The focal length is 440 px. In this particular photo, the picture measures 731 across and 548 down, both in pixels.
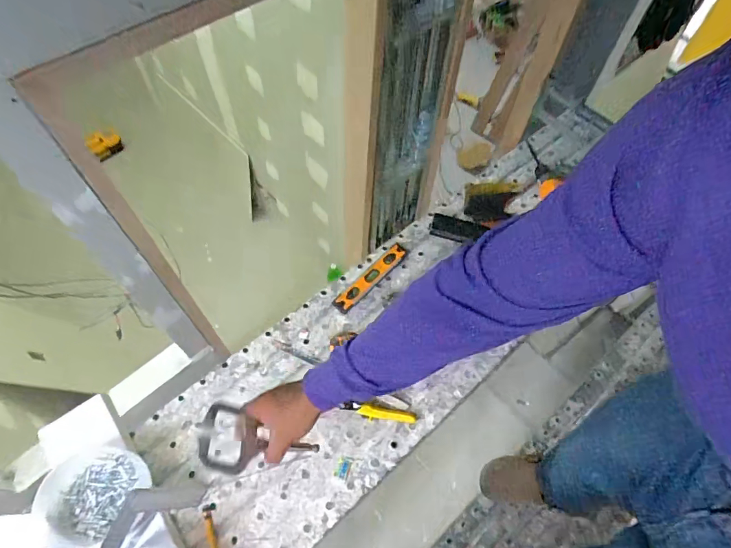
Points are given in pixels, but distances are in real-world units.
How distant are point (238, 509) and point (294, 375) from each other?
9.99 inches

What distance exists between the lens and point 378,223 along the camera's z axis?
2144 mm

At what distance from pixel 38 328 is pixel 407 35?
1996mm

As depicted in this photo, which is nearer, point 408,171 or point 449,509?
point 408,171

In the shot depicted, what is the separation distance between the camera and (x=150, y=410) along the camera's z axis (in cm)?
137.6

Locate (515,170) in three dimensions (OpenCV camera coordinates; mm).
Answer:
(402, -277, 1188)

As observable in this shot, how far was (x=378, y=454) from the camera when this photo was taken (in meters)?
0.829

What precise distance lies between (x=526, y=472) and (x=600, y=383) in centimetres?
38.8

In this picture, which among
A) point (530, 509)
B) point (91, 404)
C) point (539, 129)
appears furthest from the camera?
point (539, 129)

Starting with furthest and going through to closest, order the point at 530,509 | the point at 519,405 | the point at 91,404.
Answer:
the point at 519,405, the point at 530,509, the point at 91,404

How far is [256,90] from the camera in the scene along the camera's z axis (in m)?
2.146

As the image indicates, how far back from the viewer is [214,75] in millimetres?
2257

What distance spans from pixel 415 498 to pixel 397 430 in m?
1.736

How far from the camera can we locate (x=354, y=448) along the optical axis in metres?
0.835

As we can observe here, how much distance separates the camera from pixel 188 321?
1316 millimetres

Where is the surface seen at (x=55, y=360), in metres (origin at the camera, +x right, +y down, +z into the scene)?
(-1.454, 0.408, 2.082)

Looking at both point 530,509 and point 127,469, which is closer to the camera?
point 127,469

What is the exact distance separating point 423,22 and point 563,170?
63.0cm

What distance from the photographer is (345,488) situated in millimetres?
794

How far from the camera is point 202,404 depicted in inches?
34.12

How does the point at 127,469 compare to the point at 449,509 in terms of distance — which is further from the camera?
the point at 449,509

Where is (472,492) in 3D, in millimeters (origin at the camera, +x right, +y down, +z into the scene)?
(577, 1181, 2371)

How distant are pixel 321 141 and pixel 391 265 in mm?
1323
